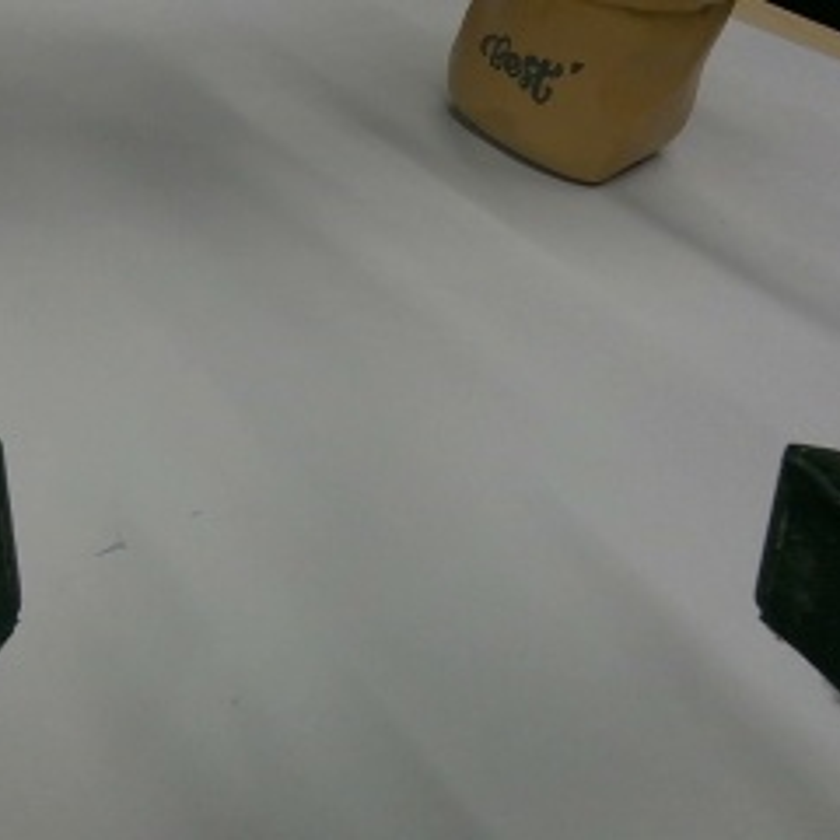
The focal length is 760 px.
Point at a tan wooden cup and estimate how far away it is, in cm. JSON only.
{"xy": [582, 78], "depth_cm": 23.4}
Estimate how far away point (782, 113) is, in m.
0.30
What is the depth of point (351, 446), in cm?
18.1
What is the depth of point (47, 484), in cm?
16.9
